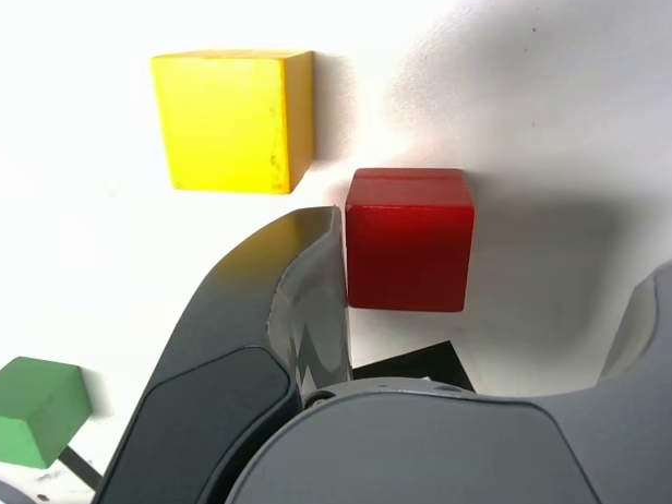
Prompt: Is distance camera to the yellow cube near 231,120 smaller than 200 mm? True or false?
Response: true

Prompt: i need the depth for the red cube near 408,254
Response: 139 mm

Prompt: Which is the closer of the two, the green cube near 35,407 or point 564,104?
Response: point 564,104

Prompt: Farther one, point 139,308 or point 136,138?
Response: point 139,308

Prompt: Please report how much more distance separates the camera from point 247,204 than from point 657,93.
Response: 40 mm

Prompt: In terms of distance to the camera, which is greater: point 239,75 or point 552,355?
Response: point 552,355

